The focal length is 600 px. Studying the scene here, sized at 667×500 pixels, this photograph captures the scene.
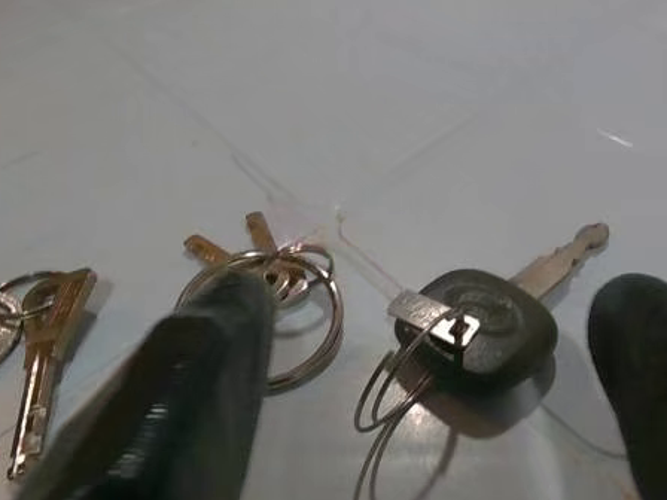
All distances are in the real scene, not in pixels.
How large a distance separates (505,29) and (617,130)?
91 mm

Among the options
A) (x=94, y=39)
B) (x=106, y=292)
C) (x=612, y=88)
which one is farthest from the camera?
(x=94, y=39)

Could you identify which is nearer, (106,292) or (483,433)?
(483,433)

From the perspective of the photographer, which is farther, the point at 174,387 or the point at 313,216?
the point at 313,216

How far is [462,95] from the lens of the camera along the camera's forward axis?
0.226 meters

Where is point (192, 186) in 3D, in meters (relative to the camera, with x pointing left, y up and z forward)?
(0.044, 0.020, 0.196)

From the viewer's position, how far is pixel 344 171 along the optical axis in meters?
0.195

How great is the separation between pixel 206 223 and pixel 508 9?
0.188 m

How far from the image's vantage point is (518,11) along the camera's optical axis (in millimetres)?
279

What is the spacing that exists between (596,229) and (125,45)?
0.228 metres

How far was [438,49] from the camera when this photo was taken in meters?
0.256

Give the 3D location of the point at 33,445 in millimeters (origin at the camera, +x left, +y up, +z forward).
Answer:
(59, -39, 125)

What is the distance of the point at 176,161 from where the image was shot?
0.681ft

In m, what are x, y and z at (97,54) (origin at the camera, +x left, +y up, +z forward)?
(0.105, 0.088, 0.284)

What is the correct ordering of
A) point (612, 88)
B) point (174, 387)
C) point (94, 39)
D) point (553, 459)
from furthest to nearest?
point (94, 39) → point (612, 88) → point (553, 459) → point (174, 387)

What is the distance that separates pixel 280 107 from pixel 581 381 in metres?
0.150

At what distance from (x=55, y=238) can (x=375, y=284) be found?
95mm

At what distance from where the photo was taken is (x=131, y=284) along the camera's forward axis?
164mm

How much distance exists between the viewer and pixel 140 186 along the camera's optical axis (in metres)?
0.198

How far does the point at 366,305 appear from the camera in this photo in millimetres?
150

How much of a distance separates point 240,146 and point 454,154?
0.237ft

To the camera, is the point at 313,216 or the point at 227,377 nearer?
the point at 227,377

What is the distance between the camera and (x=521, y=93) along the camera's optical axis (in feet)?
0.732
